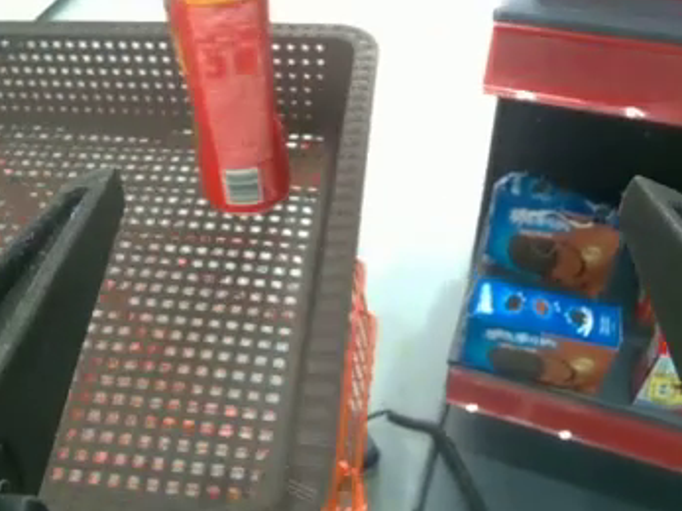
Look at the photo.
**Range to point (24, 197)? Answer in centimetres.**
46.9 cm

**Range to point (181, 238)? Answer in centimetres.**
44.4 cm

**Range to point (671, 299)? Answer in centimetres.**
11.2 cm

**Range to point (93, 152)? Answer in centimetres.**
49.5 cm

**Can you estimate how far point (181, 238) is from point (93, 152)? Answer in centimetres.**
12.0 cm

